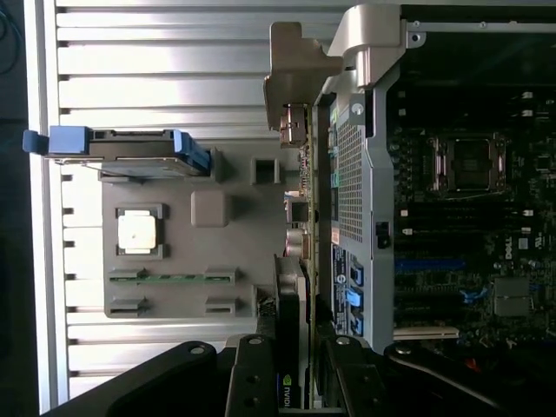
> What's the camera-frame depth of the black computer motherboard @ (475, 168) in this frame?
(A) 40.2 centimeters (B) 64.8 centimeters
(A)
